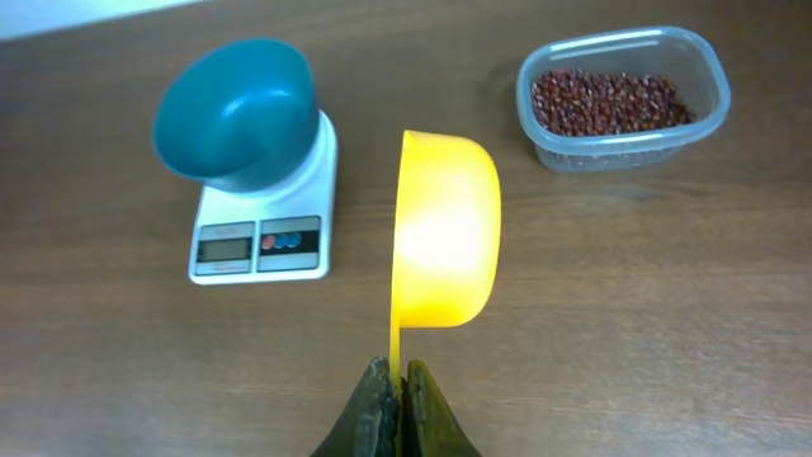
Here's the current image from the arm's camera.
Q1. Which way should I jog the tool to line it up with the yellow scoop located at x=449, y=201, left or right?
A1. right

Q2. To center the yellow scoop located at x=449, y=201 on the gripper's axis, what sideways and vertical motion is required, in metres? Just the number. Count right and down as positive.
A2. 0.012, -0.035

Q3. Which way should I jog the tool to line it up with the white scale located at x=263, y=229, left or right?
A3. left

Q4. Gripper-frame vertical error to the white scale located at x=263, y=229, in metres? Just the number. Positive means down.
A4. 0.108

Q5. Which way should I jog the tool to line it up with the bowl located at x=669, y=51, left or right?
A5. right

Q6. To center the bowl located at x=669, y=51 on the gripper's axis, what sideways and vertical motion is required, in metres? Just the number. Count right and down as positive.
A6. 0.238, -0.063

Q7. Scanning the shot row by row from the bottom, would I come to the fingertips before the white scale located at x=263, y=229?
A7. yes

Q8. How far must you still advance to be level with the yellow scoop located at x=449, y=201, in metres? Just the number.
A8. 0.024

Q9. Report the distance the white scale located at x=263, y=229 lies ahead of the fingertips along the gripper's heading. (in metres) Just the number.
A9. 0.317

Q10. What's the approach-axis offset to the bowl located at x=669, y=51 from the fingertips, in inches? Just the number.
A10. 13.0

